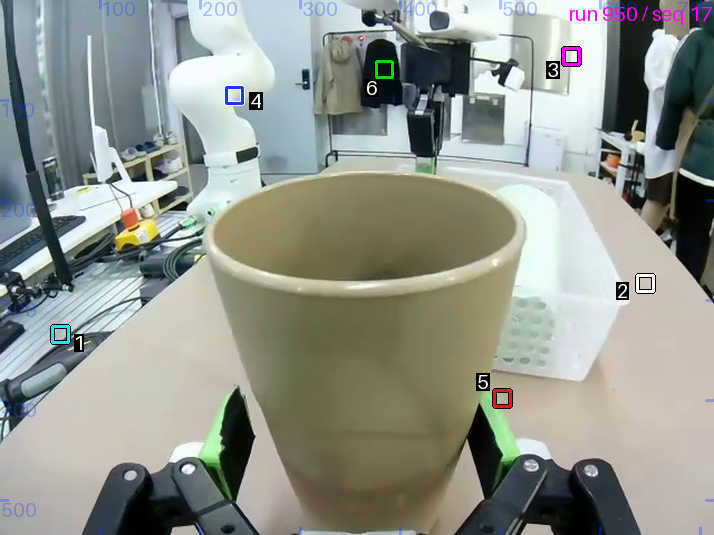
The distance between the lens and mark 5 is 24.8 cm.
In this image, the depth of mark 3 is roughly 278.6 cm.
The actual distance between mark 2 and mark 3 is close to 346.8 cm.
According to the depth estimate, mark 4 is 69.8 cm from the camera.
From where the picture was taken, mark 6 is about 327.2 cm away.
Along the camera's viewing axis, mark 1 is 55.2 cm out.
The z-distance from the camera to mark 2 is 36.5 cm.
